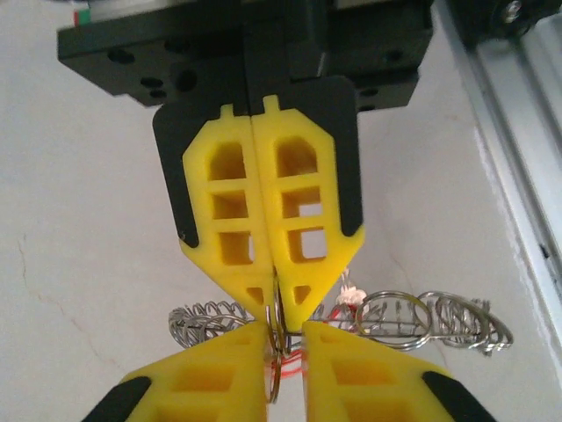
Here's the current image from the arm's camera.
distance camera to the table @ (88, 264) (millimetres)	351
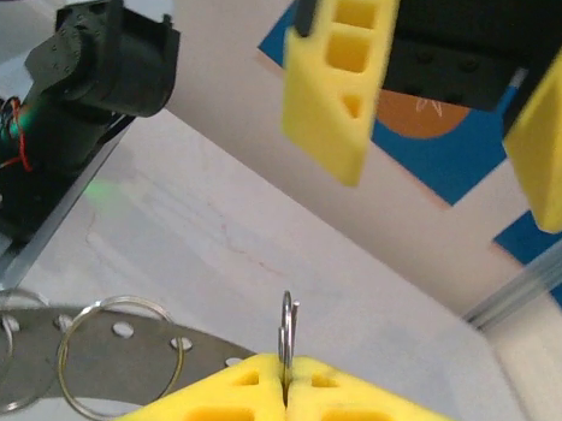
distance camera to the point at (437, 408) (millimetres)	553
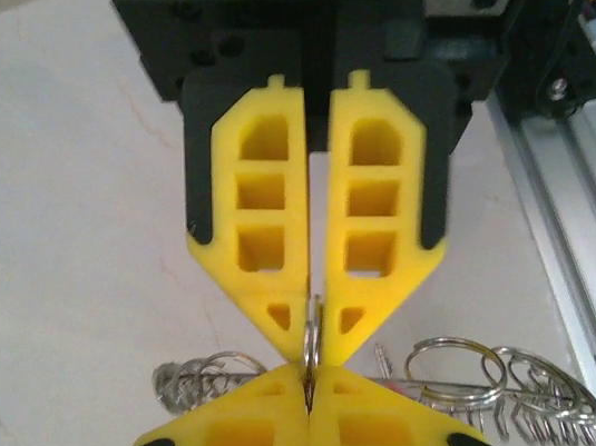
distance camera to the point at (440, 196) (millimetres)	92
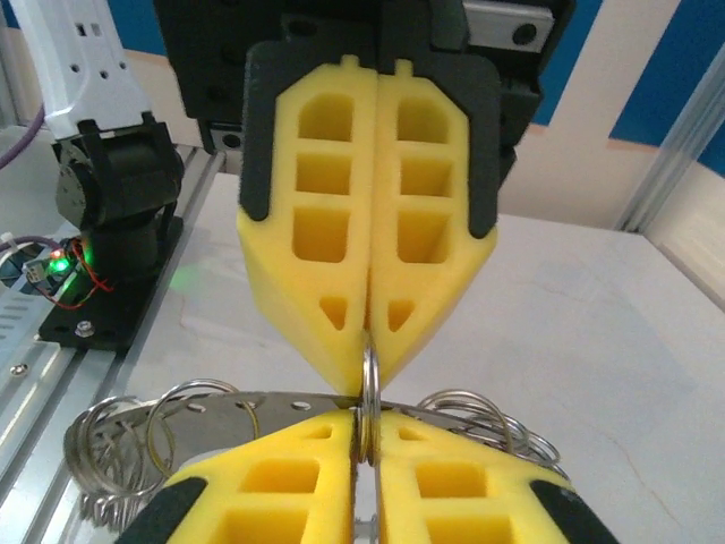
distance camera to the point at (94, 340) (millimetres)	350
